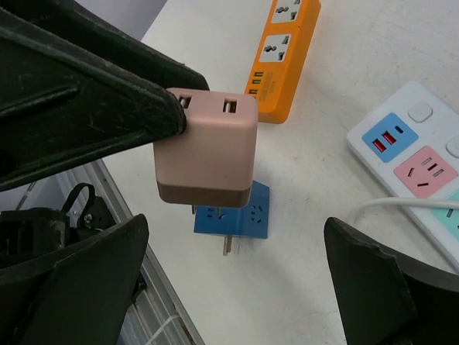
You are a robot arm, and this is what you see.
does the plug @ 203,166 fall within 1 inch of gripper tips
nope

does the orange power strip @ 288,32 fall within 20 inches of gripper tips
yep

